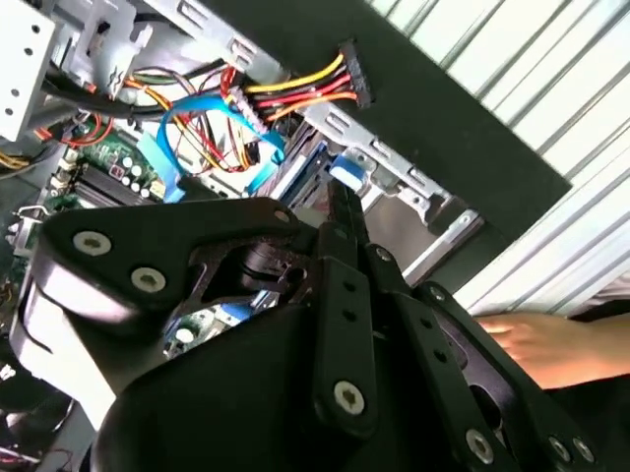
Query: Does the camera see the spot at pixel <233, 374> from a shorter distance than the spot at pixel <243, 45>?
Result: yes
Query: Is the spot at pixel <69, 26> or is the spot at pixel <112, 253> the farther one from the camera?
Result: spot at pixel <69, 26>
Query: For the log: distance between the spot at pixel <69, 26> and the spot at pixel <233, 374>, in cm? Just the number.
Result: 33.3
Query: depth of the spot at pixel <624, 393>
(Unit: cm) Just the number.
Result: 51.5
